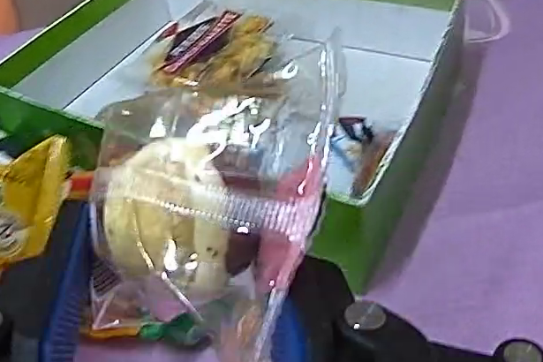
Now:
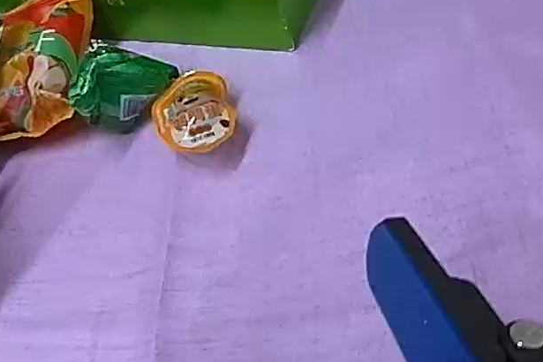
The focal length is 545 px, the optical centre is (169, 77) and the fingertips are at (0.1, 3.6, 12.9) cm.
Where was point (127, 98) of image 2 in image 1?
[196, 328]
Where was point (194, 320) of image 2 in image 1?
out of view
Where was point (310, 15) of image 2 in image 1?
[383, 254]
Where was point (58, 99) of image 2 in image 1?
[126, 309]
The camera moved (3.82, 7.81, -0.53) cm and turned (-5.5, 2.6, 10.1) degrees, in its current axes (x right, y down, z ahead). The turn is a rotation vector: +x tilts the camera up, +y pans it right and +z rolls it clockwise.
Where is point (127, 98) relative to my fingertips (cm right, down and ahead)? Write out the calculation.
Same point in image 1: (196, 328)
Lens distortion: too large to triangulate
Depth ≈ 24.1 cm
Right of the camera = (x − centre x) × depth ÷ focal length = (127 − 169) × 24.1 ÷ 545 = -1.9 cm
Down from the camera = (y − centre y) × depth ÷ focal length = (98 − 77) × 24.1 ÷ 545 = 0.9 cm
Offset = (right, down, depth) − fingertips = (-1.9, 0.9, 24.1) − (0.1, 3.6, 12.9) = (-2.0, -2.7, 11.2) cm
Would the fingertips close on that exact spot? no
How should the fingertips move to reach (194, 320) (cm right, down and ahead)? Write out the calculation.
Same point in image 1: out of view, so can't triangulate
Depth ≈ 17.0 cm
Right of the camera ≈ 0.8 cm
Down from the camera ≈ 8.2 cm
Offset = (right, down, depth) − fingertips = (0.8, 8.2, 17.0) − (0.1, 3.6, 12.9) = (0.7, 4.6, 4.1) cm
Would the fingertips close on that exact spot? no
